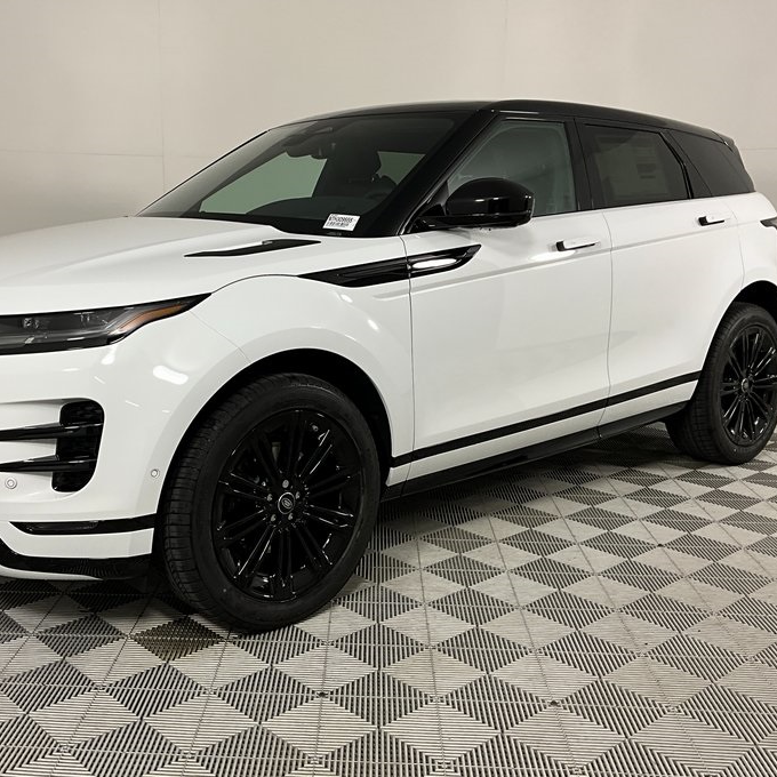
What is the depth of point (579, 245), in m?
3.482
